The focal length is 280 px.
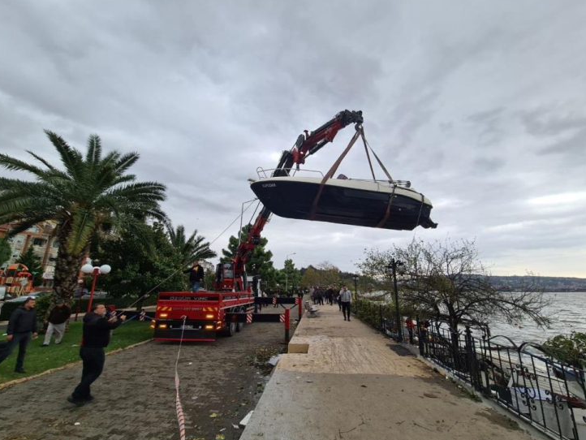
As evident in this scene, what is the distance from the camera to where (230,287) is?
13.6 meters

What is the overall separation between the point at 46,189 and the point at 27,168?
113 centimetres

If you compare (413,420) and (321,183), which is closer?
(413,420)

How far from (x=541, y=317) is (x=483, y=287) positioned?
1733 mm

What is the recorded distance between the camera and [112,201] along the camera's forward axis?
402 inches

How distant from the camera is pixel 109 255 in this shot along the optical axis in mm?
13523

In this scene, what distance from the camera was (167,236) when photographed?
58.7 ft

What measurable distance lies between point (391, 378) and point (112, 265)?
13312 millimetres

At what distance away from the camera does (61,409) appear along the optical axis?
4.35 m

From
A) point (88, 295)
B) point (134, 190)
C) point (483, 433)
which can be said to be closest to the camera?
point (483, 433)

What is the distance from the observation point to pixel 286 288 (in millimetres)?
41400

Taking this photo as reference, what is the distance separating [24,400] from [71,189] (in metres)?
7.50

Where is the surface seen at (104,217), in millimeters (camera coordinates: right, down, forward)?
(-7376, -69, 11047)

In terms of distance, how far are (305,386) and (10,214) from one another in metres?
11.6

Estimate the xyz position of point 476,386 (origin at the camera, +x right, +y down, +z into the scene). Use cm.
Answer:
(303, 276, 458)

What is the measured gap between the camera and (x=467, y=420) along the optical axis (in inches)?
143

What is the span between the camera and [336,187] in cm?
680

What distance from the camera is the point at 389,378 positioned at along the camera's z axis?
539 centimetres

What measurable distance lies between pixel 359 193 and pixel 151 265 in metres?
11.3

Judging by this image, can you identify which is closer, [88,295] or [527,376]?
[527,376]

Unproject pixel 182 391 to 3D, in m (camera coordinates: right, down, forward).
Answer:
(-2.07, 3.21, 5.25)

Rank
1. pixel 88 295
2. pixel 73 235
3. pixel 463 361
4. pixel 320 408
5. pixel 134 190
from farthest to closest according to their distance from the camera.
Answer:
1. pixel 88 295
2. pixel 134 190
3. pixel 73 235
4. pixel 463 361
5. pixel 320 408
